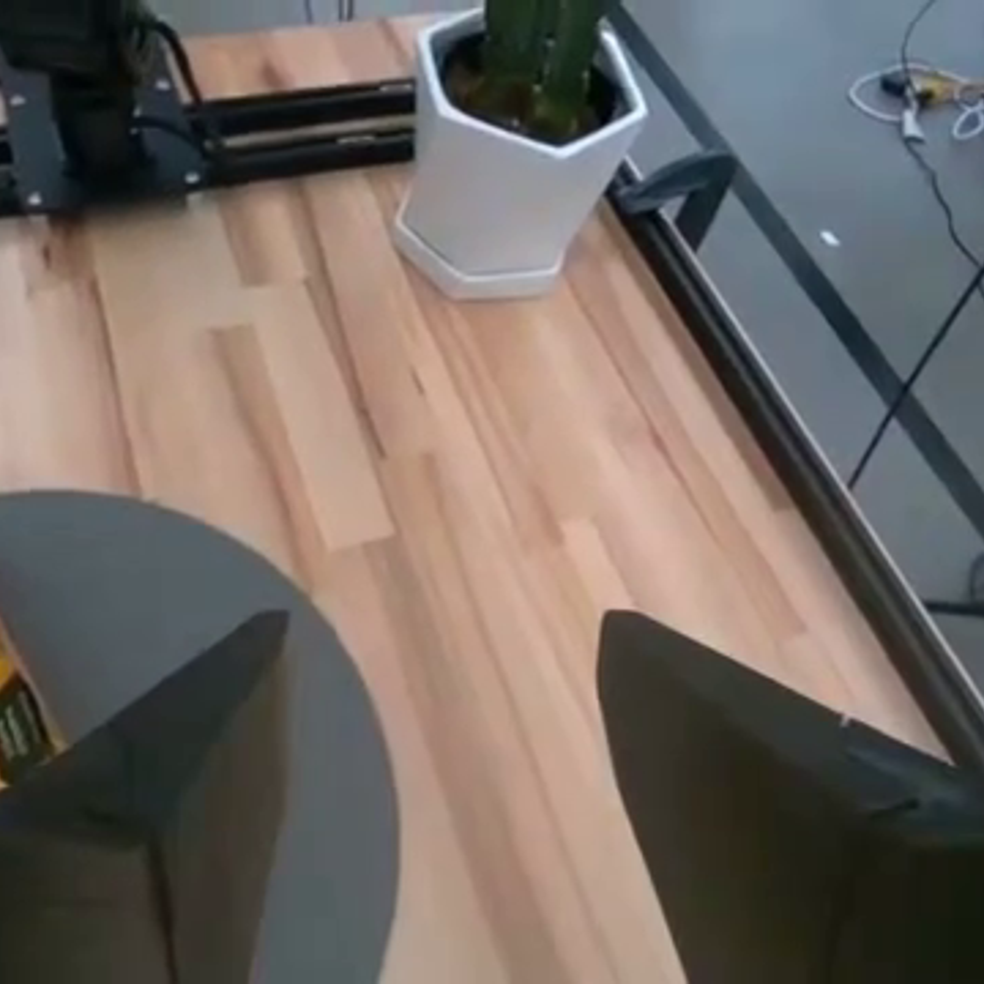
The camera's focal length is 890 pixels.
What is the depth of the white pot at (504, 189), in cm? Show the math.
Physical span ≈ 12.2 cm
Edge pixels: (415, 148), (613, 174)
Span in the image = √((613 − 415)² + (174 − 148)²) = 200 px
Distance = focal length × physical span / span in the image = 890 × 12.2 / 200 = 54.3 cm
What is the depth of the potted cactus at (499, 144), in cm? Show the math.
Physical span ≈ 12.1 cm
Edge pixels: (417, 134), (618, 160)
Span in the image = √((618 − 417)² + (160 − 134)²) = 203 px
Distance = focal length × physical span / span in the image = 890 × 12.1 / 203 = 53.0 cm
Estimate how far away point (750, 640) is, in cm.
50.4
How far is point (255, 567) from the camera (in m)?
0.495
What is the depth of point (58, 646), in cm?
46.1
